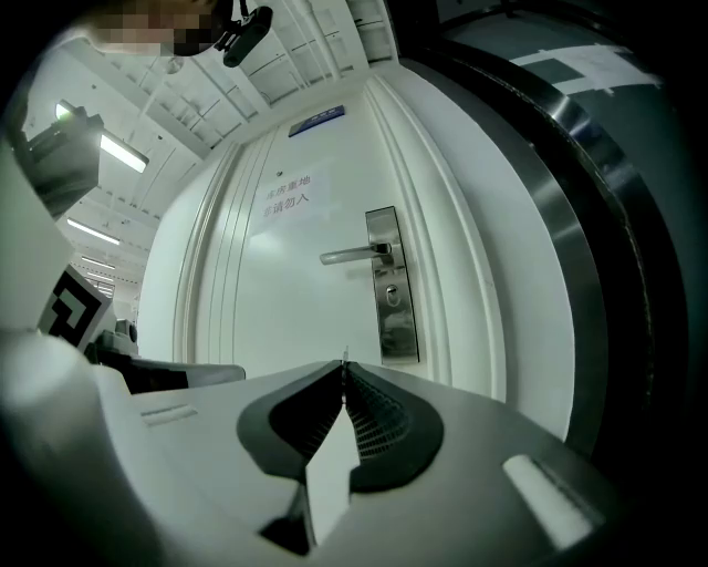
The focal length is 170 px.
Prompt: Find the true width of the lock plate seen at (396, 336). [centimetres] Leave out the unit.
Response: 6.5

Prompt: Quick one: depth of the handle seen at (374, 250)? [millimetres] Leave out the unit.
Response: 288

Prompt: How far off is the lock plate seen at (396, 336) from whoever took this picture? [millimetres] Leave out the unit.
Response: 292

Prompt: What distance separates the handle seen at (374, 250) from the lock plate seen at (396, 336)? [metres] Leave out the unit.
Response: 0.159

